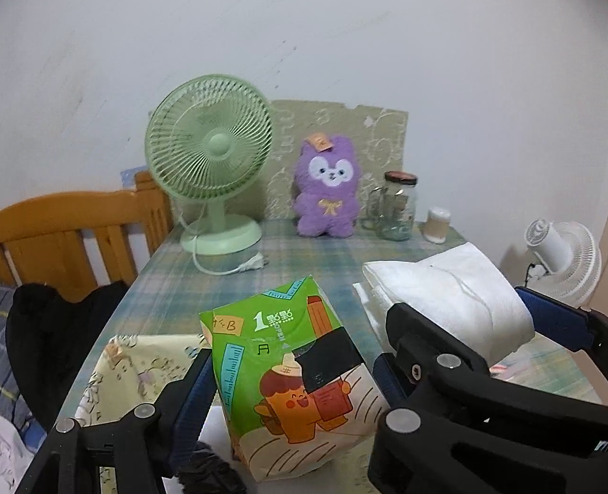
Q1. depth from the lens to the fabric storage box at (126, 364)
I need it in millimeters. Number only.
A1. 195

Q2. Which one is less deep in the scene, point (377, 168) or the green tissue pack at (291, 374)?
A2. green tissue pack at (291, 374)

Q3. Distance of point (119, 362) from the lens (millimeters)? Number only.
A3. 187

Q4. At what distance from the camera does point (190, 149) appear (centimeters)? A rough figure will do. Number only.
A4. 39

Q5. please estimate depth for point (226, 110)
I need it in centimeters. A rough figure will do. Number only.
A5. 40

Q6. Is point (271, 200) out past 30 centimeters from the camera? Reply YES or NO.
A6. YES.

